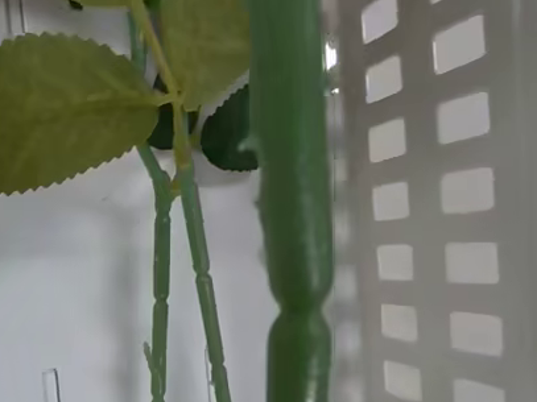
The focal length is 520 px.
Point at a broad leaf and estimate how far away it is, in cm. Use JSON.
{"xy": [20, 114], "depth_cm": 10.9}
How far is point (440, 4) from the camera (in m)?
0.180
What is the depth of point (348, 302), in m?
0.231
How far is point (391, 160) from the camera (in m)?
0.209
